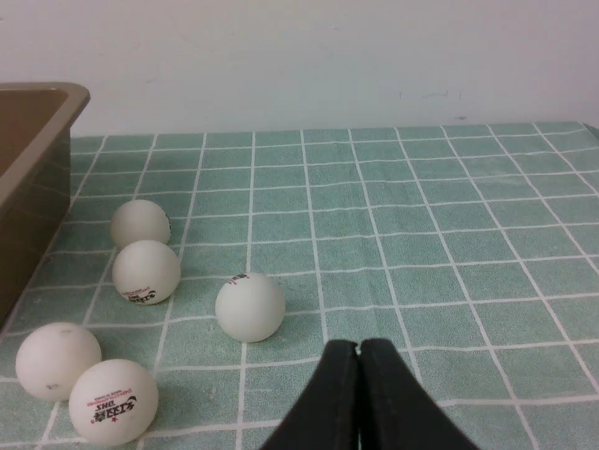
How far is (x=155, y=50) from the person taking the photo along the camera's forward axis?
53.7cm

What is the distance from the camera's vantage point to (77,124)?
578mm

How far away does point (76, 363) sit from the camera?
0.973ft

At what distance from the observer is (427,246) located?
1.358 ft

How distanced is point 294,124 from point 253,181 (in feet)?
0.363

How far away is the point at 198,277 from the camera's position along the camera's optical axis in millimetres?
395

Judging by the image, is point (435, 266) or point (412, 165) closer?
point (435, 266)

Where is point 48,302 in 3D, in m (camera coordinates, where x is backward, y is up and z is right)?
(-0.379, -0.050, -0.161)

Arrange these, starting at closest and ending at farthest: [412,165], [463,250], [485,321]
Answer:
[485,321], [463,250], [412,165]

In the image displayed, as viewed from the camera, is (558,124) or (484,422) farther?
(558,124)

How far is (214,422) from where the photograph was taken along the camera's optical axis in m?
0.295

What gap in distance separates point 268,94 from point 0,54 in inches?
9.53

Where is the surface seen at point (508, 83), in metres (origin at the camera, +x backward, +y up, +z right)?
(-0.560, 0.142, 0.210)

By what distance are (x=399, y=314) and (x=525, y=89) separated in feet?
1.086

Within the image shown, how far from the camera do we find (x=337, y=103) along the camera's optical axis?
57.2 cm

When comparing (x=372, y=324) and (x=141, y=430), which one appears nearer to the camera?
(x=141, y=430)

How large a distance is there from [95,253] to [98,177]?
11.8 cm

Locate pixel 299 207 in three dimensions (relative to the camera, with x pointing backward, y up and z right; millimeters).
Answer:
(-464, 14, 0)

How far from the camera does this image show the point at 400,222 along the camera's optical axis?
17.35 inches

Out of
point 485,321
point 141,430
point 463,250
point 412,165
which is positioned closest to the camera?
point 141,430

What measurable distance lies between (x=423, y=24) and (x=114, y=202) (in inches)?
12.60

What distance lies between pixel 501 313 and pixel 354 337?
0.316 ft

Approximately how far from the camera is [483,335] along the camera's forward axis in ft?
1.104
